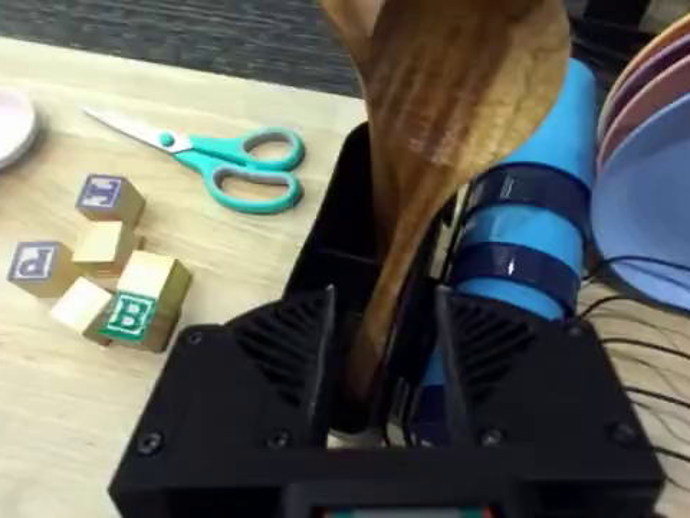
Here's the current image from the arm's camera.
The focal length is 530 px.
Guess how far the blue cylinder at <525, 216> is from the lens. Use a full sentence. The photo places the blue cylinder at <525, 216> at a depth of 282 mm.
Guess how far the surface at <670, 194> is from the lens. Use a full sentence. The photo places the surface at <670, 194> at a depth of 292 mm.
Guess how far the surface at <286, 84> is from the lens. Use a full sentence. The photo places the surface at <286, 84> at a depth of 1644 mm.
